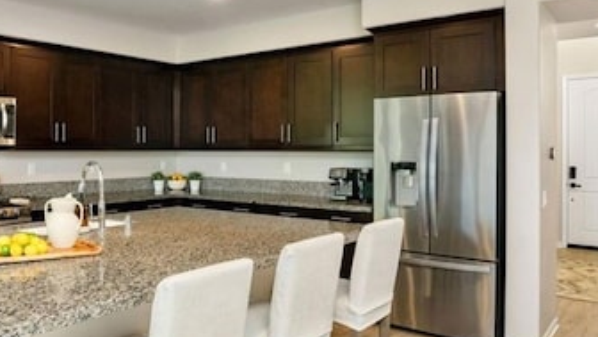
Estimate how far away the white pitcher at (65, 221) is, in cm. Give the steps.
Endpoints: (67, 193), (67, 249)
Physical size ≈ 23.4 cm
Apparent size = 249 − 193 = 56 px
Focal length ≈ 560 px
Depth = focal length × physical size / apparent size = 560 × 23.4 / 56 = 234.0 cm
